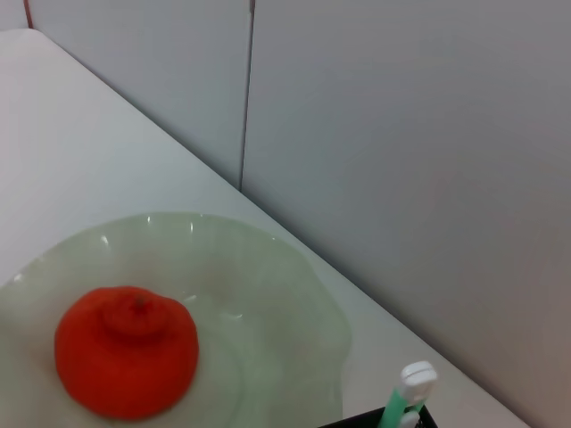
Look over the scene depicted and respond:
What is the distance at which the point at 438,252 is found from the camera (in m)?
0.386

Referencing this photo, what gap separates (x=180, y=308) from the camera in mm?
346

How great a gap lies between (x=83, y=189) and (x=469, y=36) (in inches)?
13.89

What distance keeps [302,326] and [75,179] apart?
0.263 m

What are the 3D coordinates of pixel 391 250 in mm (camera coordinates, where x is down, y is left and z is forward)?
(27, -77, 419)

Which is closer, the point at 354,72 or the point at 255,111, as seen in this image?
the point at 354,72

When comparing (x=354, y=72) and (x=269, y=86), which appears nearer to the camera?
(x=354, y=72)

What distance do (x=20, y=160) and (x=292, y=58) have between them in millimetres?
283

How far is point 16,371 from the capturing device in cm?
31.3

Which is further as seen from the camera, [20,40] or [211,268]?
[20,40]

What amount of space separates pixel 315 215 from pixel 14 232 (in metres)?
0.247

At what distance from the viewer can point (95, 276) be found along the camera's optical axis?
1.229ft

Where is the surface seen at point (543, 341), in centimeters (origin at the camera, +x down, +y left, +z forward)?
(8.2, -16.4, 35.4)

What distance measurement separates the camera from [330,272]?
1.493 feet

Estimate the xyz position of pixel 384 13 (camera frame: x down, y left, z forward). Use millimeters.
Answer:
(-124, -57, 333)

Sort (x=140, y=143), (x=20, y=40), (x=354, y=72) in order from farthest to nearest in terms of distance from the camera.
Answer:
(x=20, y=40) → (x=140, y=143) → (x=354, y=72)

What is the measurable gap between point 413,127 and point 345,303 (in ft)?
0.508

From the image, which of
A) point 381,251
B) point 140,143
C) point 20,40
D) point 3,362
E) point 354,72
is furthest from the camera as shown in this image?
point 20,40

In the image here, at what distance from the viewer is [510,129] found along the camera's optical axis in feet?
1.009

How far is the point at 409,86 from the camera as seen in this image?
0.343m

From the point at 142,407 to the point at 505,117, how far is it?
0.268 metres

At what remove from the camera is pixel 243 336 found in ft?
1.273

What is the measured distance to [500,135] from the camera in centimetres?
31.4
